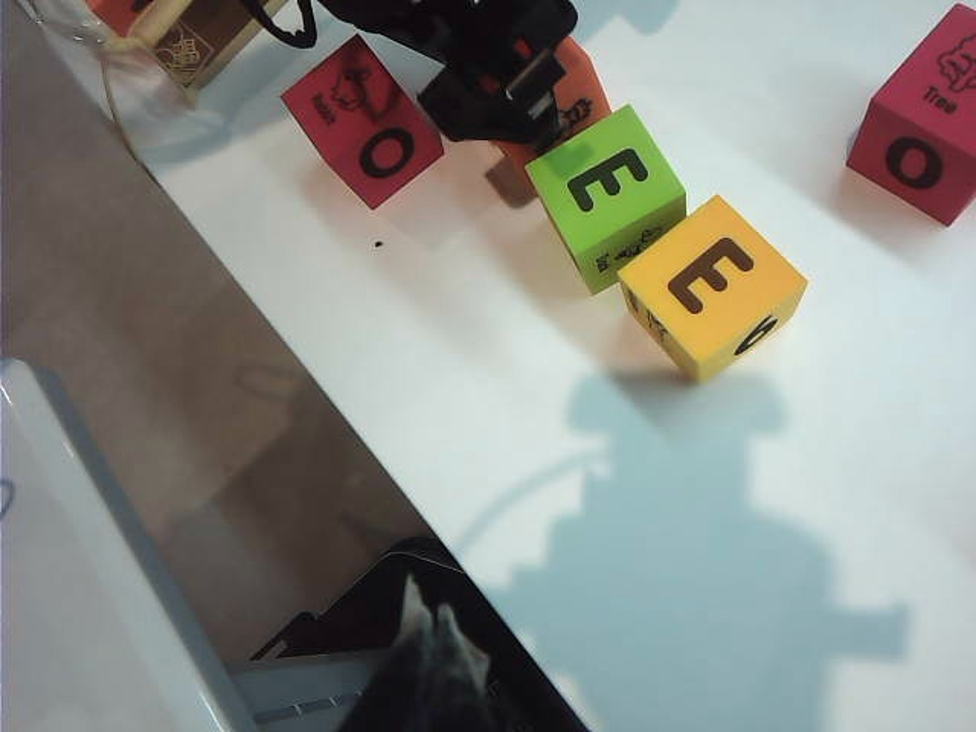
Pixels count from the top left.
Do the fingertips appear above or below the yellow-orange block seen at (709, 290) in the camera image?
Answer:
below
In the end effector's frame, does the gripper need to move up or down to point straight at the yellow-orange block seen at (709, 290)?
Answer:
down
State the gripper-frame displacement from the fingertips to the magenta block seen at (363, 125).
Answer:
6.0cm to the left; 0.5cm up; 27.8cm forward
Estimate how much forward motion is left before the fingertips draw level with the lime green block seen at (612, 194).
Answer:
21.9cm
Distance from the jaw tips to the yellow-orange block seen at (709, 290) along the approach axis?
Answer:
18.1cm
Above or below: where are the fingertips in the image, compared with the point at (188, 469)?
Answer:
below
